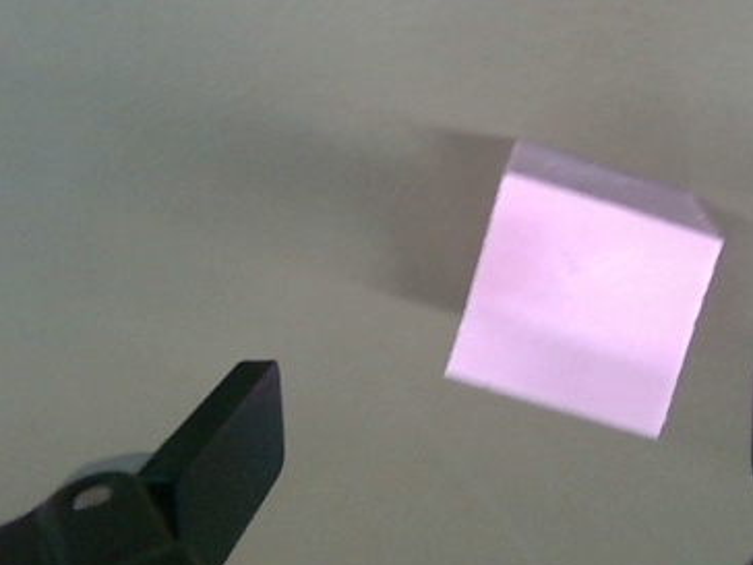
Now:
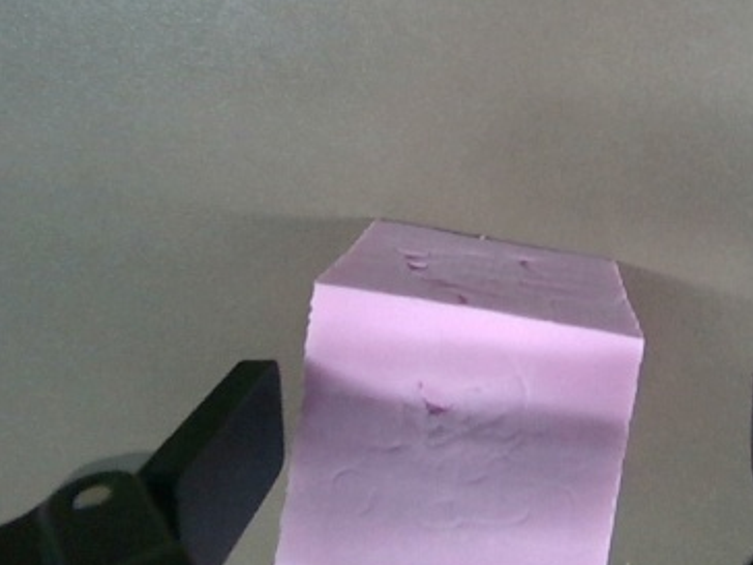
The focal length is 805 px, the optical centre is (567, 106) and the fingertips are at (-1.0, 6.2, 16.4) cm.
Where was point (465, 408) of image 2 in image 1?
[592, 271]
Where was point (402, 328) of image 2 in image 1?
[557, 208]
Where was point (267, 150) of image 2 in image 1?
[442, 76]
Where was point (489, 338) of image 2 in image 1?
[614, 224]
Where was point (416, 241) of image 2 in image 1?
[552, 158]
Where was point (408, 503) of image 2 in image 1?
[546, 330]
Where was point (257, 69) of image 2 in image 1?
[443, 16]
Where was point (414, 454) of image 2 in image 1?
[554, 298]
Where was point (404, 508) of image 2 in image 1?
[543, 333]
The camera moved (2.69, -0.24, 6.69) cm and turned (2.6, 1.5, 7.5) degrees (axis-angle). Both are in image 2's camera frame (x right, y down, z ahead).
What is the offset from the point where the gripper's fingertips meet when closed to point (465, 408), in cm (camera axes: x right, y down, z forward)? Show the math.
Same point in image 1: (592, 271)
Lens distortion: small
Corrected for the turn = (592, 271) rotated by (-2.6, -1.5, -7.5) degrees = (595, 306)
Disparity in x = 595 - 465 = 130 px
Pixels from centre = 595 - 567 = 28 px
Depth = (focal length × move right - pixels from centre × move ahead) / disparity = (805 × 2.69 - 28 × 6.69) / 130 = (2165.45 - 187.32) / 130 = 1978.13 / 130 = 15.2 cm
Right of the camera = (x - centre x) × depth / focal length = (465 - 567) × 15.2 / 805 = -1.9 cm
Down from the camera = (y - centre y) × depth / focal length = (408 - 106) × 15.2 / 805 = 5.7 cm
Offset = (right, down, depth) - fingertips = (-1.9, 5.7, 15.2) - (-1.0, 6.2, 16.4) = (-0.9, -0.5, -1.2) cm
If I closed now, would that point be between the fingertips? yes
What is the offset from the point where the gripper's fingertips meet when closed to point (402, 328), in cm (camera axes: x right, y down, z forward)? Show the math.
Same point in image 1: (557, 208)
Lens distortion: small
Corrected for the turn = (557, 208) rotated by (-2.6, -1.5, -7.5) degrees = (552, 247)
Disparity in x = 552 - 402 = 150 px
Pixels from centre = 552 - 567 = -15 px
Depth = (focal length × move right - pixels from centre × move ahead) / disparity = (805 × 2.69 - (-15) × 6.69) / 150 = (2165.45 - (-100.35)) / 150 = 2265.8 / 150 = 15.1 cm
Right of the camera = (x - centre x) × depth / focal length = (402 - 567) × 15.1 / 805 = -3.1 cm
Down from the camera = (y - centre y) × depth / focal length = (328 - 106) × 15.1 / 805 = 4.2 cm
Offset = (right, down, depth) - fingertips = (-3.1, 4.2, 15.1) - (-1.0, 6.2, 16.4) = (-2.1, -2.0, -1.3) cm
If I closed now, would that point be between the fingertips? no
